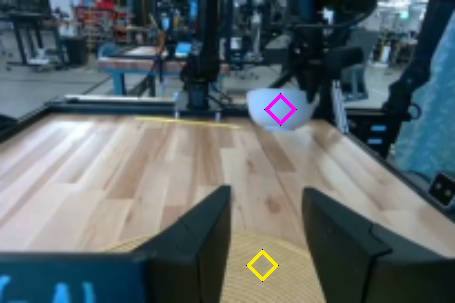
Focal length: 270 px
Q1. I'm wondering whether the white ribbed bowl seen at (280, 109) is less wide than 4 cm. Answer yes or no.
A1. No.

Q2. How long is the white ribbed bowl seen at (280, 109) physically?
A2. About 12.9 cm.

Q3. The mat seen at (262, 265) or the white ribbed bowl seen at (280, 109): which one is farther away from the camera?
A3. The white ribbed bowl is more distant.

